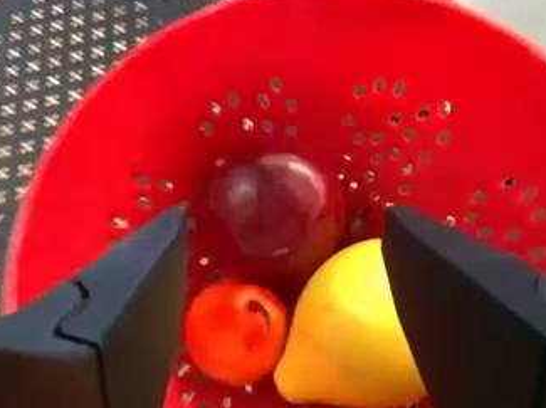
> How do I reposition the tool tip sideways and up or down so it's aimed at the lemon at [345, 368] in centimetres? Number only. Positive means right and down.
[+1.6, +5.2]
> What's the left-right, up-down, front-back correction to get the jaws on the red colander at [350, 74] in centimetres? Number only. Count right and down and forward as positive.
[+2.4, -1.1, +7.7]
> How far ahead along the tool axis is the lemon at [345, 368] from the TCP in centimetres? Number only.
1.6
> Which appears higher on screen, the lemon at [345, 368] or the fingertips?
the fingertips
